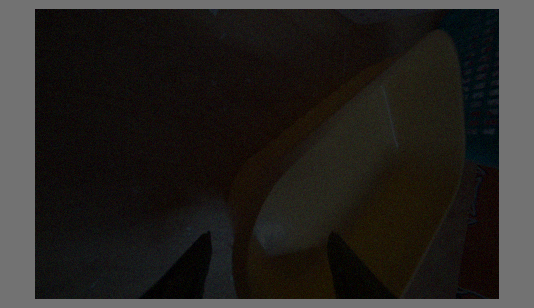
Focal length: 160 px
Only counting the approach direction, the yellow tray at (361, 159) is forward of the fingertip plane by 10.5 cm.
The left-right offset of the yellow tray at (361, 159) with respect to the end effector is 10.9 cm right.
